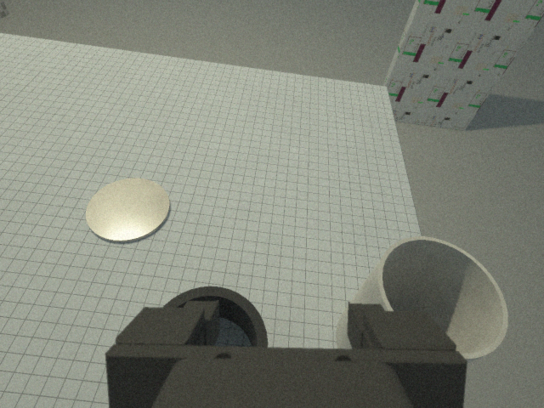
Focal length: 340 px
Prompt: What's the distance from my viewpoint to the coaster at pixel (127, 210) in m? Reply in plain English.
Response: The coaster at pixel (127, 210) lies at roughly 0.372 m from the camera.

Prompt: What's the distance from my viewpoint to the mug at pixel (437, 292) in m? Reply in plain English.
Response: The mug at pixel (437, 292) lies at roughly 0.283 m from the camera.

Prompt: What's the distance from my viewpoint to the spot at (182, 231) in m? Reply in plain English.
Response: The spot at (182, 231) lies at roughly 0.367 m from the camera.

Prompt: What's the distance from my viewpoint to the spot at (382, 65) in m? Reply in plain English.
Response: The spot at (382, 65) lies at roughly 2.478 m from the camera.

Prompt: What's the distance from my viewpoint to the spot at (284, 138) in m? Reply in plain English.
Response: The spot at (284, 138) lies at roughly 0.480 m from the camera.

Prompt: What's the distance from my viewpoint to the spot at (475, 68) in m? Reply in plain English.
Response: The spot at (475, 68) lies at roughly 1.755 m from the camera.

